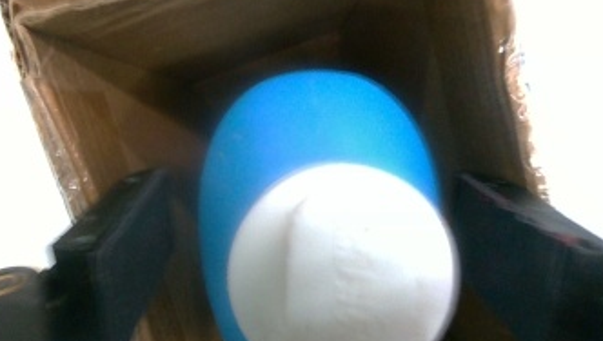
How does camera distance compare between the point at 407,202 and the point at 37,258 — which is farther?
the point at 37,258

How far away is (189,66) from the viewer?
172 millimetres

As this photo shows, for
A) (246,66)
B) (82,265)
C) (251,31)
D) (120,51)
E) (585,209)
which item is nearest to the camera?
(82,265)

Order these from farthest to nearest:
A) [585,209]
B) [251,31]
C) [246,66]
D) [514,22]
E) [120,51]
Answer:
1. [585,209]
2. [246,66]
3. [251,31]
4. [120,51]
5. [514,22]

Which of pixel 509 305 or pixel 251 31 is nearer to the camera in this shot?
pixel 509 305

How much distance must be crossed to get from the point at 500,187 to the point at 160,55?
0.112m

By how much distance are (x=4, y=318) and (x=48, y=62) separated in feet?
0.187

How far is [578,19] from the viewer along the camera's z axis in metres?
0.239

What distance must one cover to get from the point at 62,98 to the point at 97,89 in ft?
0.064

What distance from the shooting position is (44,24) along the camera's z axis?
3.11 inches

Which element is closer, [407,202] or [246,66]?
[407,202]

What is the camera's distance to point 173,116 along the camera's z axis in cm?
16.7

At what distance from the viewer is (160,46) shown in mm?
123

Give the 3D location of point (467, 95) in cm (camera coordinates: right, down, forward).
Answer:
(4.2, -1.9, 10.3)

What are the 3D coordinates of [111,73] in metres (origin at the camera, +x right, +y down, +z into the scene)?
(-0.058, -0.030, 0.116)

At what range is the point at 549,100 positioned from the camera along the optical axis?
0.244 m

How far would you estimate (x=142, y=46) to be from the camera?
0.116m

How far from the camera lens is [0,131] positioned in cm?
24.7

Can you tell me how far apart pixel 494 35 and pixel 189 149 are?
5.15 inches

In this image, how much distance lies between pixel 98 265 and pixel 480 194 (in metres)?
0.073

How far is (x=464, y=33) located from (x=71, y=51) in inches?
3.80

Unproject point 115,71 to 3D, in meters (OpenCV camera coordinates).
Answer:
(-0.059, -0.031, 0.120)

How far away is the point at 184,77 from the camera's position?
195 mm
